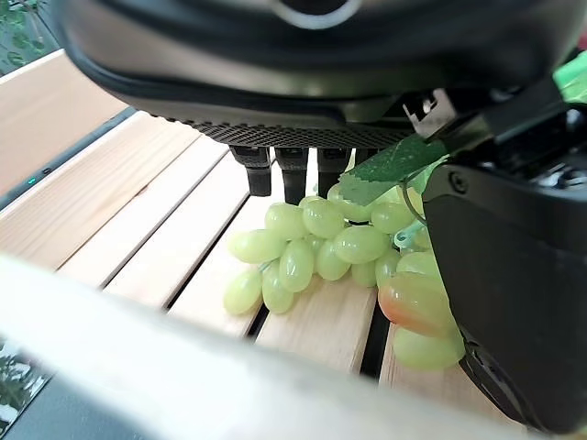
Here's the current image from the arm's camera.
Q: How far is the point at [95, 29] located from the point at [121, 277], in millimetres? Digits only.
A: 207
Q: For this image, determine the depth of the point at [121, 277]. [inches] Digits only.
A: 8.3
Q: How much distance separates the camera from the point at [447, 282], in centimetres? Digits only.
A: 8.2
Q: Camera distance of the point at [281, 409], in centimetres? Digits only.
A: 12.0
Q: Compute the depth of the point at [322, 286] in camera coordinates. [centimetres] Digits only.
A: 15.9
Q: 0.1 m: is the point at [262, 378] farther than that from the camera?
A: yes
